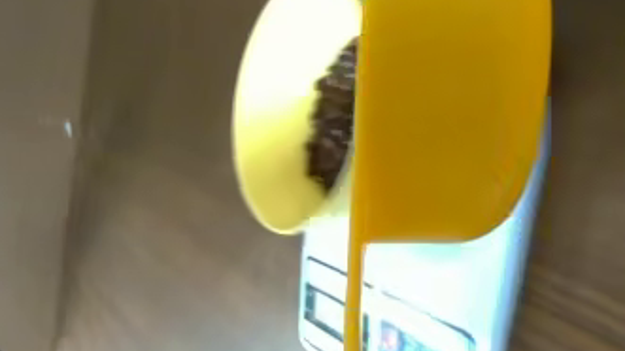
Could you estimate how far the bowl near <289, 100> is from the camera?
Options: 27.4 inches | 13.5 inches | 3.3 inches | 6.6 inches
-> 13.5 inches
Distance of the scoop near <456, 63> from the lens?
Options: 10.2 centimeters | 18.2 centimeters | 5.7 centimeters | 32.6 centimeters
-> 10.2 centimeters
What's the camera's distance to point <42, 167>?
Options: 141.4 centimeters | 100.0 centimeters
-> 100.0 centimeters
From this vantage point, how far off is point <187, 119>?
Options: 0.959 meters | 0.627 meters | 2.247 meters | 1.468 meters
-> 0.627 meters
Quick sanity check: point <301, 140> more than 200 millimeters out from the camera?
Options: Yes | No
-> Yes
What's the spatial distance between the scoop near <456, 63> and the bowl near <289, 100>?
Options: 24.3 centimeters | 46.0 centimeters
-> 24.3 centimeters
